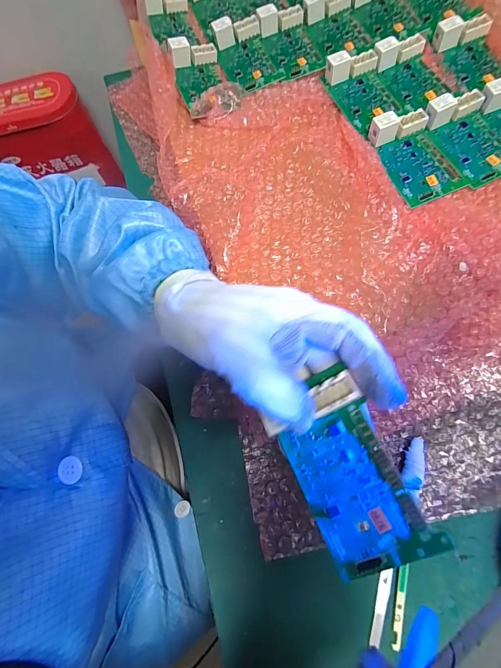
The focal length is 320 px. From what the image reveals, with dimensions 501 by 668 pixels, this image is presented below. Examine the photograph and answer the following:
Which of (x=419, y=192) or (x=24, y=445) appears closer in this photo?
(x=24, y=445)

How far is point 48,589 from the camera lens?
0.21 metres

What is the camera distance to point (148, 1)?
14.85 inches

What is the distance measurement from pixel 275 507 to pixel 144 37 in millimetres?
537

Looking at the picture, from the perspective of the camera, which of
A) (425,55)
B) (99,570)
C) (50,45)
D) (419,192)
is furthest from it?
(50,45)

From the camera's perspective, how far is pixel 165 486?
40.3 cm

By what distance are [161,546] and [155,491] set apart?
0.06m

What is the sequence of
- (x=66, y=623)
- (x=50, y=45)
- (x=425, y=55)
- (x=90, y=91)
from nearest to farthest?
1. (x=66, y=623)
2. (x=425, y=55)
3. (x=50, y=45)
4. (x=90, y=91)

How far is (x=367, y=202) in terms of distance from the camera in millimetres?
267

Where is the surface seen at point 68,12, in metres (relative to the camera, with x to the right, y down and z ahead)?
(-0.459, -0.810, 0.756)

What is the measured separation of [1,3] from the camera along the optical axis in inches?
29.58

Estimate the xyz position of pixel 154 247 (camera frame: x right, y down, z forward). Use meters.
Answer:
(-0.072, -0.065, 0.235)

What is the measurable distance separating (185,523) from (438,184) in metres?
0.48

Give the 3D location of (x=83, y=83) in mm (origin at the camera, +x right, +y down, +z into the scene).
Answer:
(-488, -732, 889)

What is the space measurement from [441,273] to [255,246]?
6.29 inches

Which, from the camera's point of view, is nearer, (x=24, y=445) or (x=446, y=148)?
(x=24, y=445)

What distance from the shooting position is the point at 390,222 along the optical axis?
10.40 inches

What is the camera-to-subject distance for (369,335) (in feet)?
0.56

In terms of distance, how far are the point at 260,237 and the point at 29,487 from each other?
26.4 centimetres

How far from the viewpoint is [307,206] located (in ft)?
1.00

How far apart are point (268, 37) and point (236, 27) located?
0.04m

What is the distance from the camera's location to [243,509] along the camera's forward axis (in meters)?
0.27
